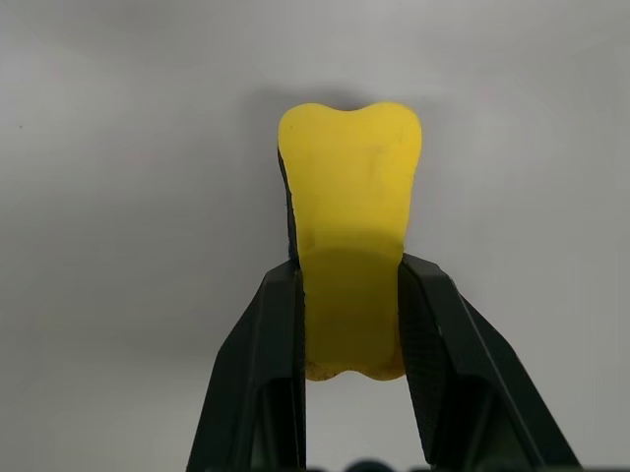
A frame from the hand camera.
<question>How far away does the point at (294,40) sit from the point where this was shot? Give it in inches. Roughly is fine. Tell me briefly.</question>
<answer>From the lens, the point at (294,40) is about 4 inches away.</answer>
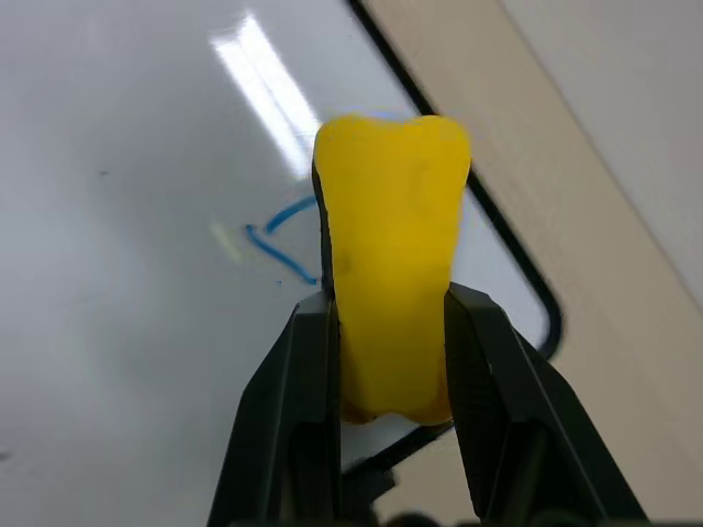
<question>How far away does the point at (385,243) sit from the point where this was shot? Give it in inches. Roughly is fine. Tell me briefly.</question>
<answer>From the lens, the point at (385,243) is about 4 inches away.</answer>
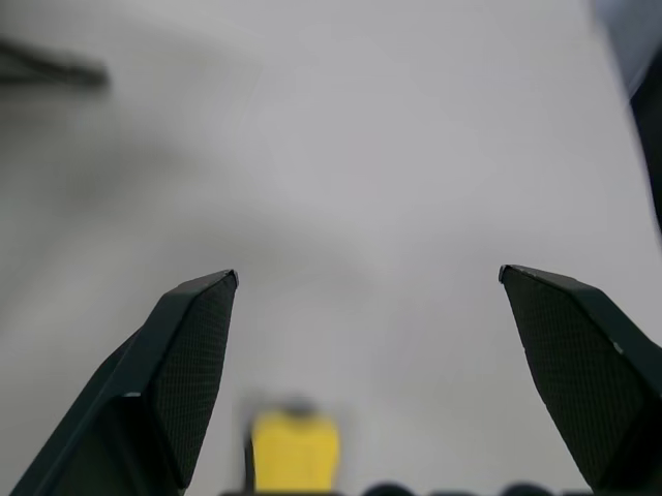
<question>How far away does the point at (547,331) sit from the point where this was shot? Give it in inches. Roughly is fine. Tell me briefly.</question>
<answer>From the lens, the point at (547,331) is about 3 inches away.</answer>
